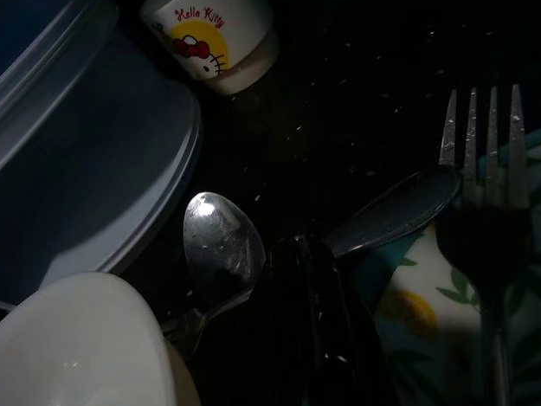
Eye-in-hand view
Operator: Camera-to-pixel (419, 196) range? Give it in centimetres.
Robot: I'd estimate 11.3 centimeters.
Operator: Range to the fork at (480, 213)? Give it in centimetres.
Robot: It's about 11.5 centimeters away.
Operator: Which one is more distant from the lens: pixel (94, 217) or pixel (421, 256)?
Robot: That's pixel (94, 217).
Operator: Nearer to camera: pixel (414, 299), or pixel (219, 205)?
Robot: Pixel (414, 299) sits closer.
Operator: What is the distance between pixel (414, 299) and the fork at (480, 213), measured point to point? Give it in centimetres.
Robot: I get 3.7 centimeters.
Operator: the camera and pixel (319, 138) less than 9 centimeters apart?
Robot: nope
